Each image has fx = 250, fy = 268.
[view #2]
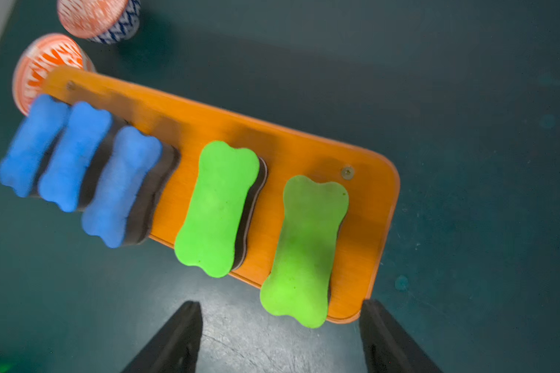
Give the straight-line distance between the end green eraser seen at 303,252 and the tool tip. 4.3 centimeters.
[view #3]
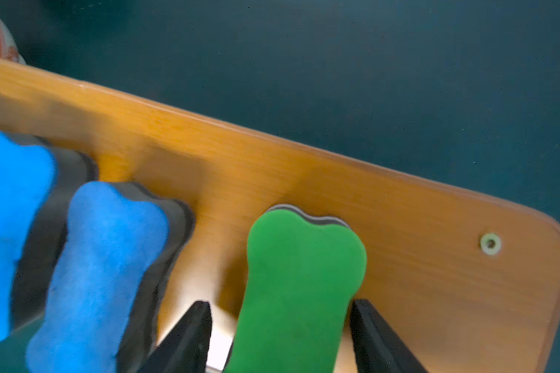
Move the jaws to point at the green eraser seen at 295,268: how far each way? Right by 0.3 centimeters; up by 2.8 centimeters.
